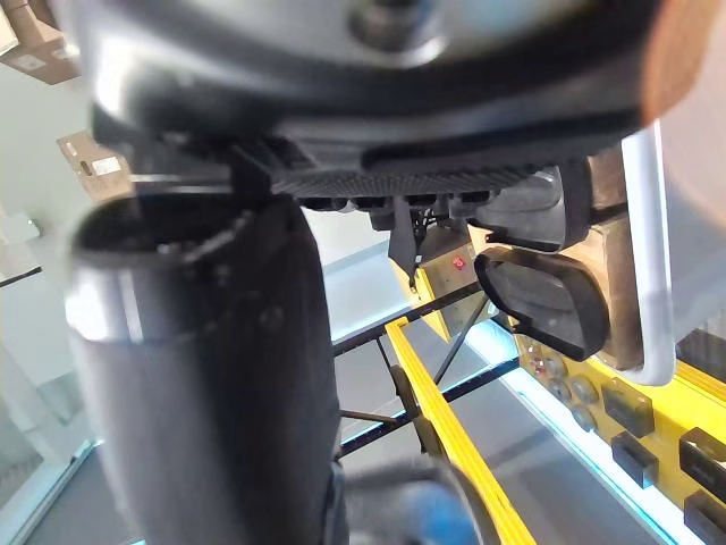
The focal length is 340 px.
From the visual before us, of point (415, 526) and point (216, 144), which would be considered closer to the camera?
point (216, 144)

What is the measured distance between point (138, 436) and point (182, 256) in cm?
2.8

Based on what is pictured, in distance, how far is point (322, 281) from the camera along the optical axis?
77 millimetres

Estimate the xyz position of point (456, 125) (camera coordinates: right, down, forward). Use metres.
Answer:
(0.014, -0.024, 0.053)

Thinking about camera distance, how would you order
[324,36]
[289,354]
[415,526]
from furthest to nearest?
1. [415,526]
2. [289,354]
3. [324,36]

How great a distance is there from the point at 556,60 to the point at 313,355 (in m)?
0.064

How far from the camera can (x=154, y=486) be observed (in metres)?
0.052

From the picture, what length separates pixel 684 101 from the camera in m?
0.309

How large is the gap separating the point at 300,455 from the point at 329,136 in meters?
0.059

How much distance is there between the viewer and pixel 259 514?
6.1 centimetres

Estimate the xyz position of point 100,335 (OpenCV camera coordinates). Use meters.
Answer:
(-0.036, 0.007, 0.046)

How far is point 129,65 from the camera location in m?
0.045

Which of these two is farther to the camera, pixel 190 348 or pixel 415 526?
pixel 415 526

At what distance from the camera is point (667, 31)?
46mm

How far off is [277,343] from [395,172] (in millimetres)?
38

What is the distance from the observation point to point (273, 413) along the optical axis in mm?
61

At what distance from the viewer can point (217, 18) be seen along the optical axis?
41mm

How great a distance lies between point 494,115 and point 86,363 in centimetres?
7.0

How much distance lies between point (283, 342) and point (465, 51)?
53 millimetres

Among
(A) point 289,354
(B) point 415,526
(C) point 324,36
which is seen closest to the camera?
(C) point 324,36

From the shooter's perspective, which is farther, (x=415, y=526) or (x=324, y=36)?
(x=415, y=526)

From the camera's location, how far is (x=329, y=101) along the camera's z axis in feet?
0.161

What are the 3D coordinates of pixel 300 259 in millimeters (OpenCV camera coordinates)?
(-13, -4, 67)
